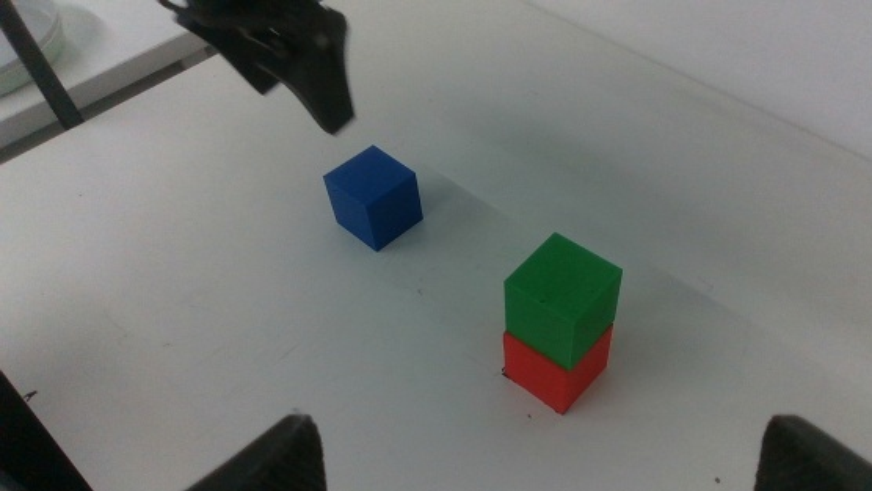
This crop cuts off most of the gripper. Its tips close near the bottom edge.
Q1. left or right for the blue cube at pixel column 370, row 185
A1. Left.

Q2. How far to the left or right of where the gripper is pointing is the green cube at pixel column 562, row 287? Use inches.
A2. Right: 1.0 in.

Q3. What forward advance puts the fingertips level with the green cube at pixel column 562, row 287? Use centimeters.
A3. Around 27.3 cm.

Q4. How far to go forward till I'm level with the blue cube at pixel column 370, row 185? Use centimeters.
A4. Around 42.6 cm.

